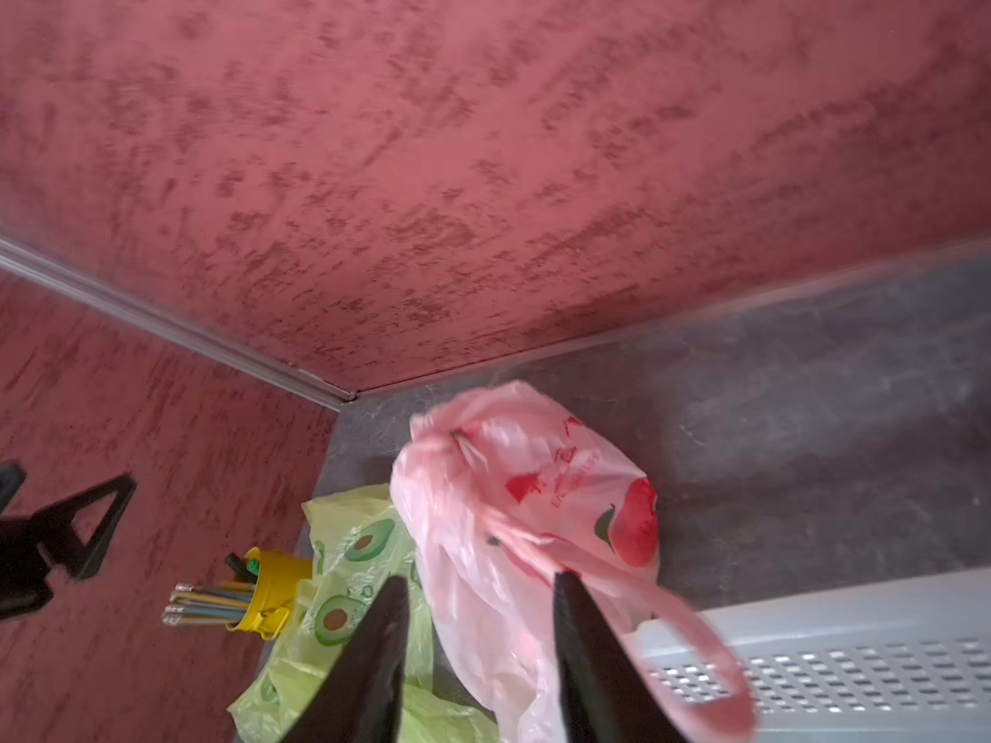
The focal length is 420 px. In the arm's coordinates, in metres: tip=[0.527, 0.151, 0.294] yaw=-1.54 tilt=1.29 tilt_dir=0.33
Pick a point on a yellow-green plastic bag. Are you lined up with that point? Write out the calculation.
Yellow-green plastic bag: pixel (363, 548)
Spot straight below the gripper: (767, 677)
Error right in the image ≈ -0.379 m
Error up in the image ≈ 0.139 m
Image right, in the arm's axes = (cos(yaw), sin(yaw)) = (cos(-1.54), sin(-1.54)) = (0.031, -1.000)
Image up, in the arm's axes = (-sin(yaw), cos(yaw)) = (1.000, 0.031)
Move = error right · image right + error up · image up = -0.379 · (0.031, -1.000) + 0.139 · (1.000, 0.031) = (0.127, 0.383) m
Target = tip + move = (0.527, 0.151) + (0.127, 0.383) = (0.654, 0.534) m
Length of the move = √(0.127² + 0.383²) = 0.404 m
Lined up (within 0.02 m)? 0.404 ≥ 0.02, so no
